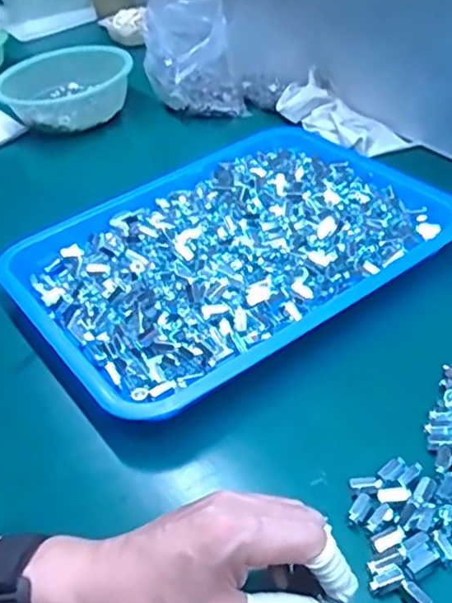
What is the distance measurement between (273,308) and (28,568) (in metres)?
0.285

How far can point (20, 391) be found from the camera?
1.824 ft

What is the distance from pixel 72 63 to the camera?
3.341 ft

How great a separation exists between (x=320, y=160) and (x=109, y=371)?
1.086ft

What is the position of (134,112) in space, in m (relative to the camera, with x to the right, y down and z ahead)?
(-0.130, -0.268, 0.976)

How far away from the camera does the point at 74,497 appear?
466 millimetres

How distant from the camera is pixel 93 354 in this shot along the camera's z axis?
546mm

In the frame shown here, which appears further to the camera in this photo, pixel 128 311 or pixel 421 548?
pixel 128 311

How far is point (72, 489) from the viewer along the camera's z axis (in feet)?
1.537

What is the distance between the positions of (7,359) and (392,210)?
385mm

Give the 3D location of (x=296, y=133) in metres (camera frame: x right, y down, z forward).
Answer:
(0.082, -0.190, 0.761)

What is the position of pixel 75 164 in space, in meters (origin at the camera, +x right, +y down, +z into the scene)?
(-0.209, -0.188, 0.946)

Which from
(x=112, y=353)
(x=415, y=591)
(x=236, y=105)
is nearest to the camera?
(x=415, y=591)

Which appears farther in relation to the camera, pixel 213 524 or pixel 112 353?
pixel 112 353

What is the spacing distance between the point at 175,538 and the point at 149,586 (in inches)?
1.06

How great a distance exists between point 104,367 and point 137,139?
51.3 cm

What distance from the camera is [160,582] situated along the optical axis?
31.7 cm

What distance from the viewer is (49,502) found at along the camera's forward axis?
46.5cm

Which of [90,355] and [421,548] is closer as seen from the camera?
[421,548]

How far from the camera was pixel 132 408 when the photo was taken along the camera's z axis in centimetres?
47.8

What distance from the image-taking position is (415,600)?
35.6 centimetres

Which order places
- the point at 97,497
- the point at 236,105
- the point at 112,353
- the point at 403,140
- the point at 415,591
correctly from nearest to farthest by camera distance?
the point at 415,591, the point at 97,497, the point at 112,353, the point at 403,140, the point at 236,105
